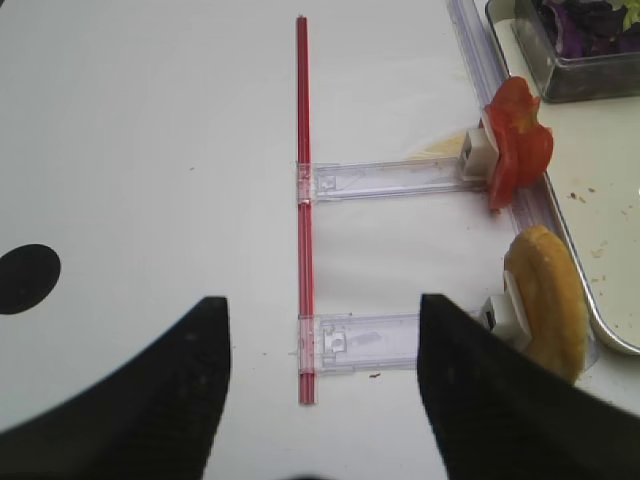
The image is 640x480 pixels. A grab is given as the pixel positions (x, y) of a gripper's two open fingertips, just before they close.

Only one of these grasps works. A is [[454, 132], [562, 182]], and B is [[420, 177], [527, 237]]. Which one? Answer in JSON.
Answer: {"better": "A", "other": "misses"}

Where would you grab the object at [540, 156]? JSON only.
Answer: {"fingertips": [[453, 139], [555, 162]]}

